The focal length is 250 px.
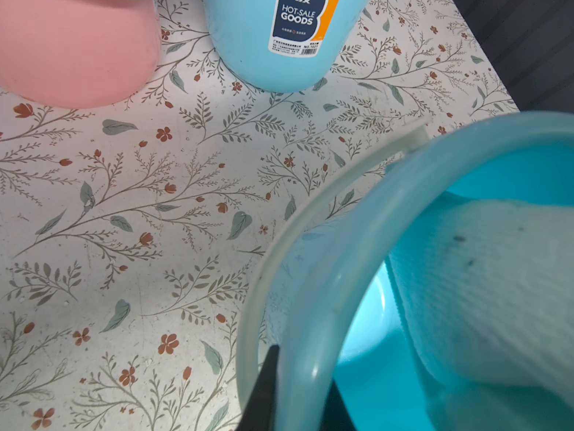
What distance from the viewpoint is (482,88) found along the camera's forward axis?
0.44 meters

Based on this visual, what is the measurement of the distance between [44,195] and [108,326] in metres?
0.13

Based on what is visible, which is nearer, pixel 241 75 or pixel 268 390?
pixel 268 390

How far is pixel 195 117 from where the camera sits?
29.0 cm

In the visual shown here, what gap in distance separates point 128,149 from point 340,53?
0.32 meters

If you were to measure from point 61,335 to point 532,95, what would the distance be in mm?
783

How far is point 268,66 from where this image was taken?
275 millimetres

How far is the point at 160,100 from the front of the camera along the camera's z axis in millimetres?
286

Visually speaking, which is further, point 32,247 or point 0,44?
point 32,247

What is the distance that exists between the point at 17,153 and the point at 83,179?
6.0 centimetres

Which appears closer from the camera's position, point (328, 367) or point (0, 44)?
point (328, 367)

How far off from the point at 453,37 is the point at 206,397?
2.135 ft

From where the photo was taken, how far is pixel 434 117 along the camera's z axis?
388 millimetres

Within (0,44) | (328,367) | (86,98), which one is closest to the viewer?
(328,367)

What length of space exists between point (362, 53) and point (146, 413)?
493 mm

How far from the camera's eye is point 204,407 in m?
0.21

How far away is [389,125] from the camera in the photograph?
36.0 cm

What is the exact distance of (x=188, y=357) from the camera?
223mm

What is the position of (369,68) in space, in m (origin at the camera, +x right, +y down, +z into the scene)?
(0.129, -0.214, 0.383)

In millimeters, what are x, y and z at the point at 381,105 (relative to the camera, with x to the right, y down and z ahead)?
(141, -154, 367)

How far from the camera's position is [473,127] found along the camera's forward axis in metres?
0.08

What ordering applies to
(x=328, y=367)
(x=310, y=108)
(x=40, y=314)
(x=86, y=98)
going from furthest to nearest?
(x=310, y=108) > (x=86, y=98) > (x=40, y=314) > (x=328, y=367)

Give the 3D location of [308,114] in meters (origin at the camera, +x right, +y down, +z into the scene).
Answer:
(0.029, -0.125, 0.331)
